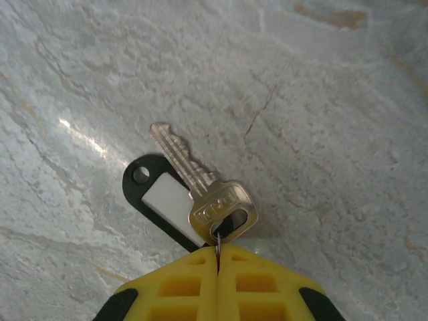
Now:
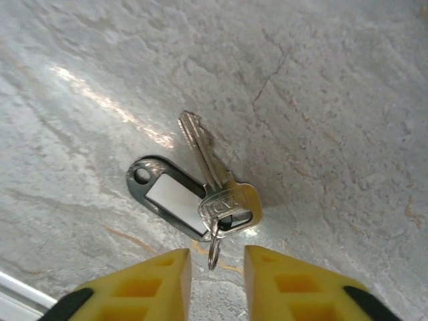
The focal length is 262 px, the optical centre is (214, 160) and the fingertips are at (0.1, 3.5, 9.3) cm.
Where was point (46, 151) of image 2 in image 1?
[43, 187]
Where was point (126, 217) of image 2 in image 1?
[118, 255]
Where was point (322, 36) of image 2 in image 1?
[304, 75]
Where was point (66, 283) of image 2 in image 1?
out of view
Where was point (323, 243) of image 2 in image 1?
[324, 281]
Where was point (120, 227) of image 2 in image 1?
[112, 266]
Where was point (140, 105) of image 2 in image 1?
[137, 140]
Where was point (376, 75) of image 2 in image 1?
[357, 108]
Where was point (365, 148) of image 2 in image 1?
[355, 177]
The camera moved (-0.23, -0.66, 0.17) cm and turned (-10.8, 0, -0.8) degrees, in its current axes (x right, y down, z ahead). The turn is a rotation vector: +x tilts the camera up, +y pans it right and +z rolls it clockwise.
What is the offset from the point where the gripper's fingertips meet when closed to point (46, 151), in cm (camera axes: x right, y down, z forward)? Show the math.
Same point in image 1: (43, 187)
Lens distortion: small
With the camera's turn undone = (43, 187) rotated by (10.8, 0, 0.8) degrees = (43, 135)
Disparity in y = 135 − 151 = -16 px
Pixels from centre = 135 − 160 = -25 px
Depth = (focal length × move down − pixels from centre × move ahead) ÷ disparity = (262 × (-0.66) − (-25) × 0.17) ÷ (-16) = (-172.92 − (-4.25)) ÷ (-16) = -168.67 ÷ (-16) = 10.5 cm
Right of the camera = (x − centre x) × depth ÷ focal length = (46 − 214) × 10.5 ÷ 262 = -6.7 cm
Down from the camera = (y − centre y) × depth ÷ focal length = (151 − 160) × 10.5 ÷ 262 = -0.4 cm
Offset = (right, down, depth) − fingertips = (-6.7, -0.4, 10.5) − (0.1, 3.5, 9.3) = (-6.8, -3.9, 1.2) cm
Would closing now pinch that exact spot? no
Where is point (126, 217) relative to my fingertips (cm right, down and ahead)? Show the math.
Same point in image 1: (118, 255)
Lens distortion: small
With the camera's turn undone = (118, 255) rotated by (10.8, 0, 0.8) degrees = (122, 201)
Disparity in y = 201 − 217 = -16 px
Pixels from centre = 201 − 160 = 41 px
Depth = (focal length × move down − pixels from centre × move ahead) ÷ disparity = (262 × (-0.66) − 41 × 0.17) ÷ (-16) = (-172.92 − 6.97) ÷ (-16) = -179.89 ÷ (-16) = 11.2 cm
Right of the camera = (x − centre x) × depth ÷ focal length = (126 − 214) × 11.2 ÷ 262 = -3.8 cm
Down from the camera = (y − centre y) × depth ÷ focal length = (217 − 160) × 11.2 ÷ 262 = 2.4 cm
Offset = (right, down, depth) − fingertips = (-3.8, 2.4, 11.2) − (0.1, 3.5, 9.3) = (-3.9, -1.1, 1.9) cm
Would closing now pinch that exact spot? no
